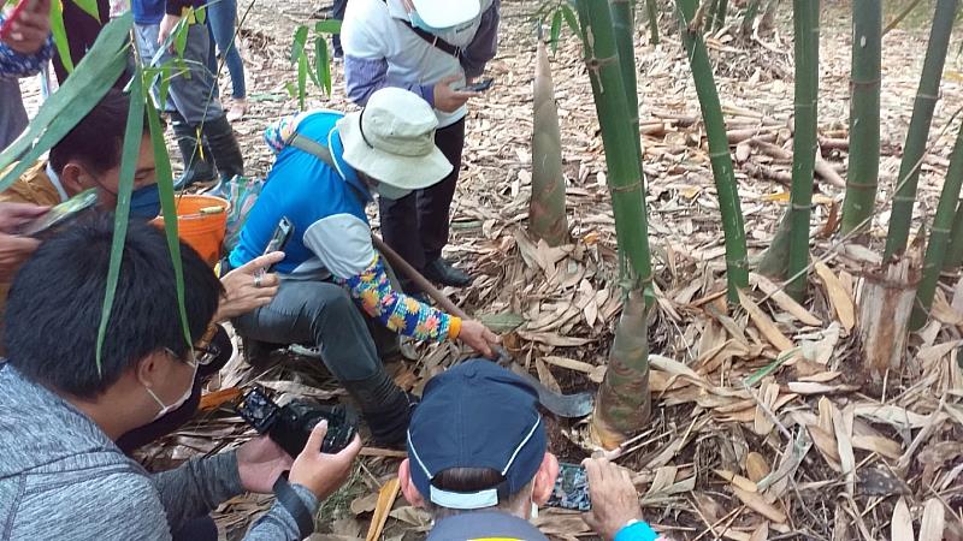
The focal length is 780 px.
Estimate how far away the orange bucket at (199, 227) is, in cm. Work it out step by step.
Endpoints: (212, 195), (212, 268)
True size: about 19.1 cm
Size in pixels = 268 - 195 = 73 px
Depth = focal length * true size / size in pixels = 780 * 19.1 / 73 = 204.1 cm
